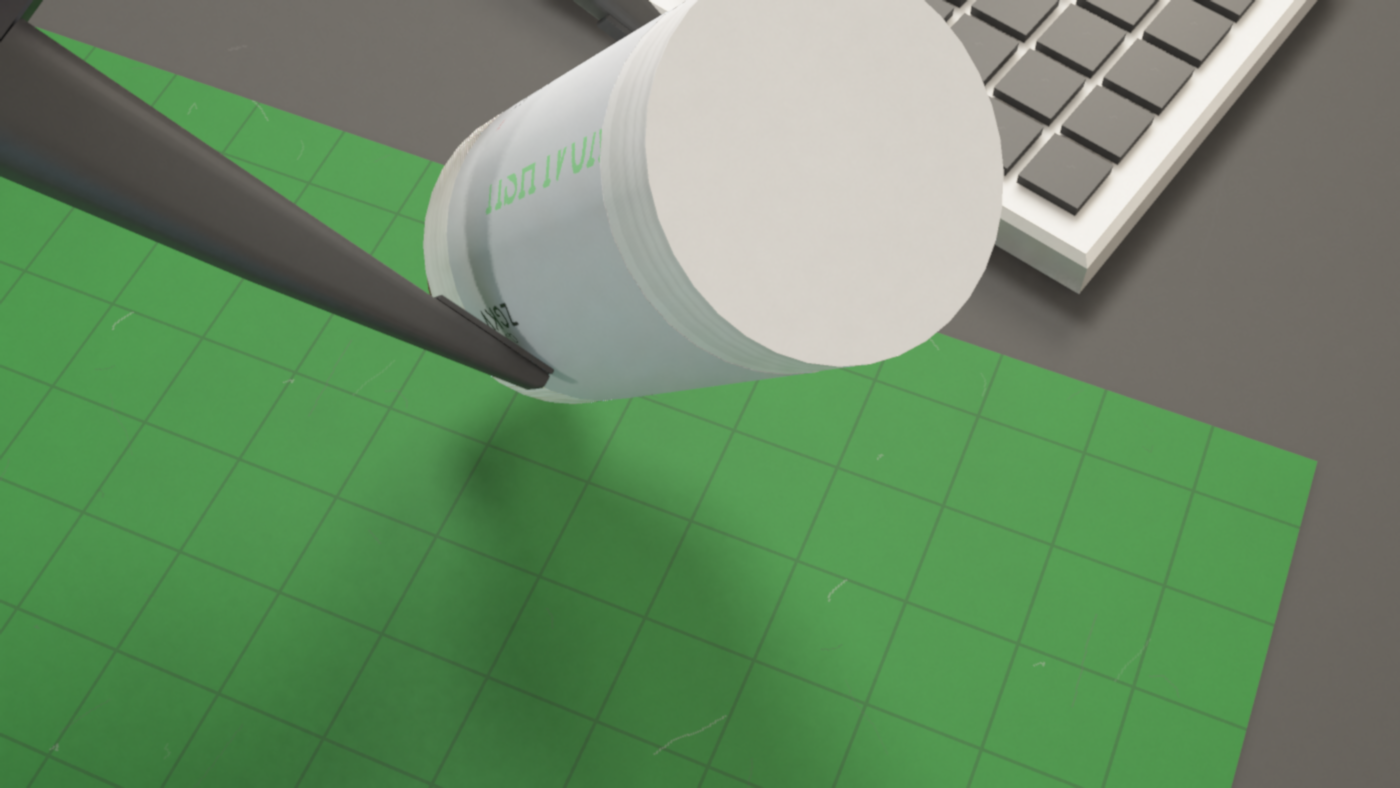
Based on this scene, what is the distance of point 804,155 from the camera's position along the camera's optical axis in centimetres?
23.2

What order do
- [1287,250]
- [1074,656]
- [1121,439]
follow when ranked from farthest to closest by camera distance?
[1287,250] → [1121,439] → [1074,656]

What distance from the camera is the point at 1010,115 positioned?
0.398 meters

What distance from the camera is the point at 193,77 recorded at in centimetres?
42.8

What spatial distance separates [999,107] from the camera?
39.9cm

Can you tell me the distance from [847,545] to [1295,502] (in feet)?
0.320

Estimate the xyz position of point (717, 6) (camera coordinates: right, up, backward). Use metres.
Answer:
(0.002, 0.052, -0.227)

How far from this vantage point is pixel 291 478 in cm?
36.7

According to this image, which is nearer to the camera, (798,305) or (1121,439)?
(798,305)

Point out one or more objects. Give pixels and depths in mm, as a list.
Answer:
- bottle [728,199]: 226 mm

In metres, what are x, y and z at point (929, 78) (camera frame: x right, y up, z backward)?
(0.033, 0.046, -0.242)

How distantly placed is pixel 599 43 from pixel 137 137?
0.198 meters

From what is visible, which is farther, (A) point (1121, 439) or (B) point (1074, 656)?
(A) point (1121, 439)

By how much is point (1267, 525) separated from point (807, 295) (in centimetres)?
17.2

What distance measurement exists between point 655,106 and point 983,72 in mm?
201

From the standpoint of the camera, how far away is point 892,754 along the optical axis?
0.333 metres

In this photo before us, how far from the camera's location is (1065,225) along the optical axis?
1.263 ft

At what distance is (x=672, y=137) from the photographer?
0.731ft
